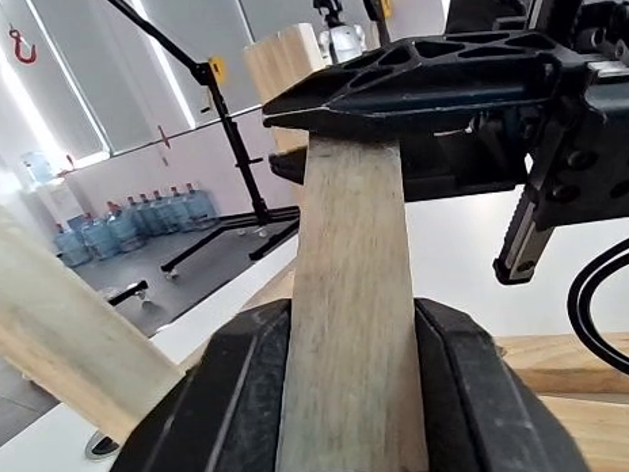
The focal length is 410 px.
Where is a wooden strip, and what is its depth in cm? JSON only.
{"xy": [351, 383], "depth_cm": 8.4}
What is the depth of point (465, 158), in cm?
15.2
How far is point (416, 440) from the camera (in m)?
0.076
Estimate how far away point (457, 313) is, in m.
0.086
